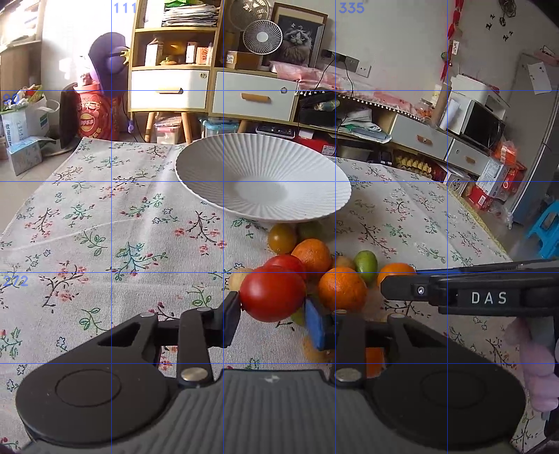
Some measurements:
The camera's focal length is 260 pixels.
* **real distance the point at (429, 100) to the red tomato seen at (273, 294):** 180.8 cm
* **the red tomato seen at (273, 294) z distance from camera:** 13.7 cm
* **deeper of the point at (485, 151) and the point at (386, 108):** The point at (485, 151)
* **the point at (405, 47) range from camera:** 108.7 cm
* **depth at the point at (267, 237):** 26.7 cm
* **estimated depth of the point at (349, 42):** 108.4 cm
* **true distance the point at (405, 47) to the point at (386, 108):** 53.4 cm
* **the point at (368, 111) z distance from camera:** 116.7 cm
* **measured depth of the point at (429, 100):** 128.8 cm
